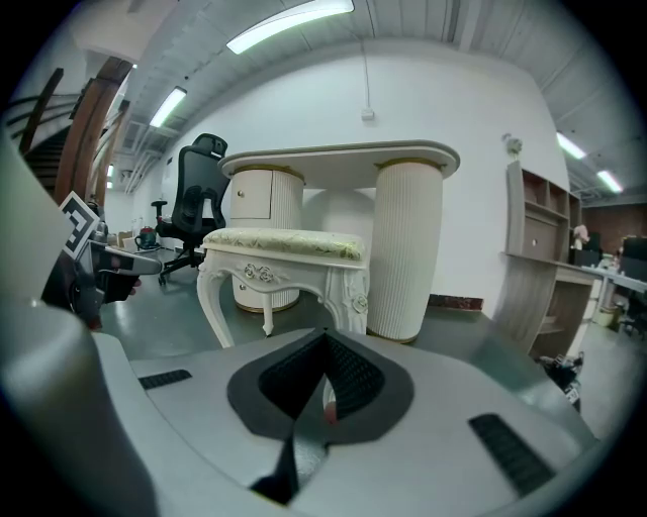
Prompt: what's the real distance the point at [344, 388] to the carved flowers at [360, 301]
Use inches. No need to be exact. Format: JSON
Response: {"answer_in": 6}

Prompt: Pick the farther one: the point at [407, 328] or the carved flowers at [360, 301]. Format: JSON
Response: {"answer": "point at [407, 328]"}

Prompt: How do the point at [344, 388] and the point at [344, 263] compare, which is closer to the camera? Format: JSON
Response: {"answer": "point at [344, 388]"}

